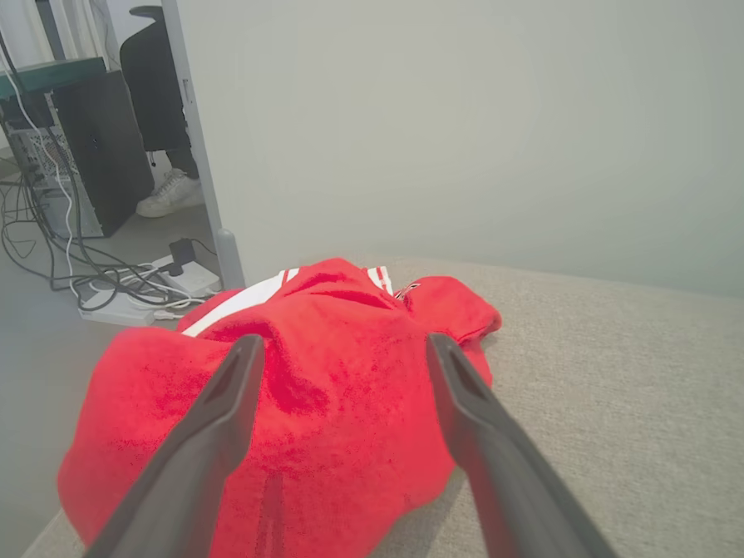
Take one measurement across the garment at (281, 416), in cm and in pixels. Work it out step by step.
Real span ~ 14.0 cm
Opposite edges: (111, 343), (443, 487)
Span in pixels = sqrt((443 - 111)**2 + (487 - 343)**2) = 362 px
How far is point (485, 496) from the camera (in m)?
0.070
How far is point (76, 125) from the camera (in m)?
1.079
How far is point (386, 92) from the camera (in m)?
0.576
